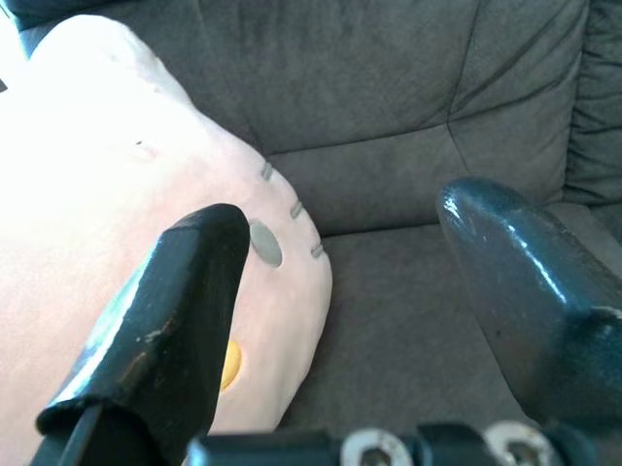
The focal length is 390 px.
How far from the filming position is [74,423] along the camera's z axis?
58 millimetres

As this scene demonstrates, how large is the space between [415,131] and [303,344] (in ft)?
0.926

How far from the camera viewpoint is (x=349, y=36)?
17.04 inches

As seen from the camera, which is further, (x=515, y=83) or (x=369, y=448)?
(x=515, y=83)

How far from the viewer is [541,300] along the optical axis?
0.062 metres

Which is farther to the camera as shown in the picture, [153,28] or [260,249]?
[153,28]

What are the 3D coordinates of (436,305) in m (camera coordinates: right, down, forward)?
(0.124, 0.077, 0.389)

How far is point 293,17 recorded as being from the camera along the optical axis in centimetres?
43.8

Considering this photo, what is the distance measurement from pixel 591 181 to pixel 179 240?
54.0 cm

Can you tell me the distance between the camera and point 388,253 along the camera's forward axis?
0.471m

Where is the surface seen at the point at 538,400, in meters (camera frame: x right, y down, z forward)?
(0.039, 0.030, 0.067)

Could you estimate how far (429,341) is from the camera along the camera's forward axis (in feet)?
1.172

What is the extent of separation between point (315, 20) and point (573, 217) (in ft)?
1.242

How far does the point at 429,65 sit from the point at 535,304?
16.79 inches

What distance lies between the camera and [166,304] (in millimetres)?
59

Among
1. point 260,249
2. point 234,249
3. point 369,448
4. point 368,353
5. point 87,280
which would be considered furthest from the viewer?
point 368,353

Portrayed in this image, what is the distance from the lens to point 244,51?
1.486 ft

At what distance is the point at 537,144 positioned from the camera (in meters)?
0.457

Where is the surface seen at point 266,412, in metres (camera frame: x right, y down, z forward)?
(-0.032, 0.133, 0.282)

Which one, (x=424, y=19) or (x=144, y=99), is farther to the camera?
(x=424, y=19)

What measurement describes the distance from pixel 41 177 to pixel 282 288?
174 millimetres

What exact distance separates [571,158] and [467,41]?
0.191 m

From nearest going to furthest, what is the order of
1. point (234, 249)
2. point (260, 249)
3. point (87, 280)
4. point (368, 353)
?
point (234, 249) → point (87, 280) → point (260, 249) → point (368, 353)
